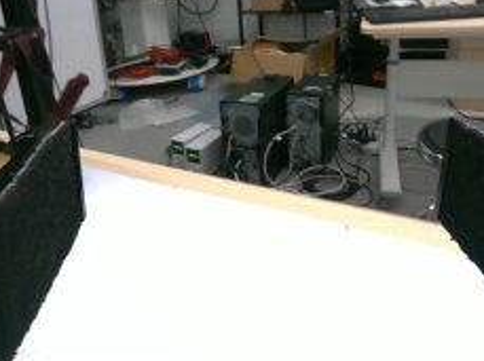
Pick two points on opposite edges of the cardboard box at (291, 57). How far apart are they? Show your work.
Physical size ≈ 63.4 cm
Edge pixels: (231, 65), (334, 53)
Size in pixels = √((334 − 231)² + (65 − 53)²) = 104 px
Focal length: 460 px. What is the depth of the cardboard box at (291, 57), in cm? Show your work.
Depth = focal length × physical size ÷ size in pixels = 460 × 63.4 ÷ 104 = 280.4 cm
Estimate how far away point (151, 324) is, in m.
0.340
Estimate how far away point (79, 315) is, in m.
0.354
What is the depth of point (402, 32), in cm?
134.3
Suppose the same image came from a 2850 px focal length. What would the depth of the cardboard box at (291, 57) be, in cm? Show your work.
Depth = focal length × physical size ÷ size in pixels = 2850 × 63.4 ÷ 104 = 1737.4 cm
